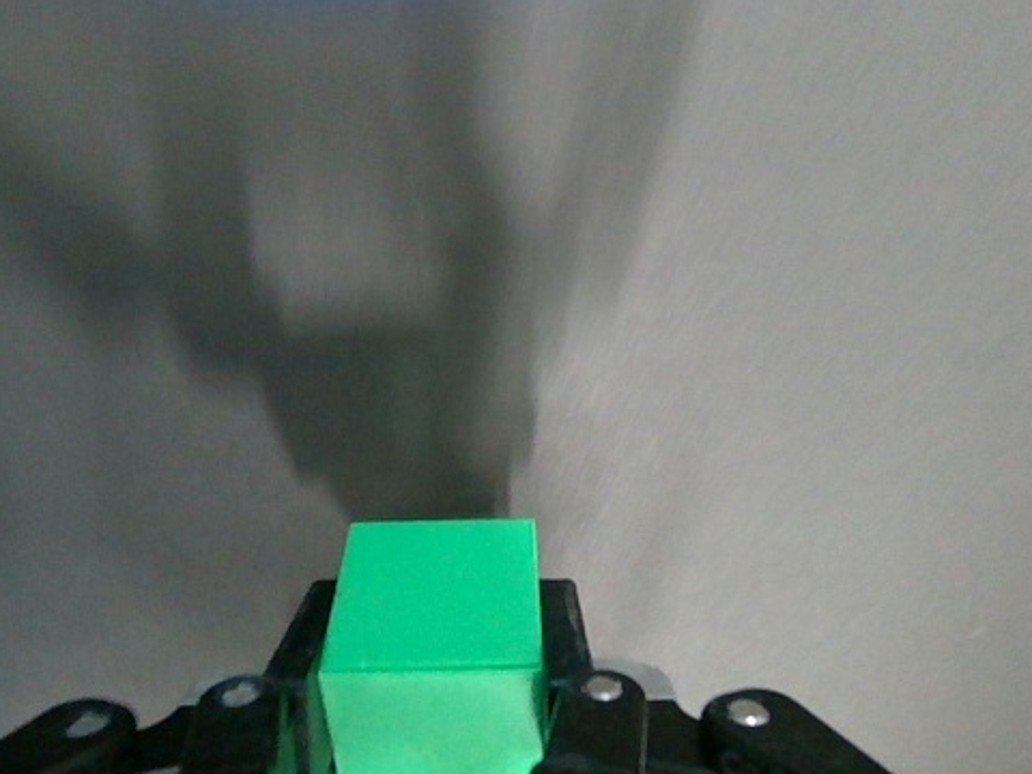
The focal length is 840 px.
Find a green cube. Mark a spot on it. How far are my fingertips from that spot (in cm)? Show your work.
Where the fingertips would meet: at (444, 664), depth ≈ 16.4 cm
Green cube: at (431, 674), depth ≈ 12.3 cm
Forward = object depth - fingertip depth = 12.3 - 16.4 = -4.1 cm
Right of the fingertips ≈ 0.1 cm
Down from the fingertips ≈ -1.4 cm
Distance = sqrt(forward^2 + right^2 + down^2) = sqrt((-4.1)^2 + 0.1^2 + (-1.4)^2) = 4.3 cm
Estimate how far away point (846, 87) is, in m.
0.14
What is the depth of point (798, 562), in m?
0.20
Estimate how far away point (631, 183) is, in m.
0.15
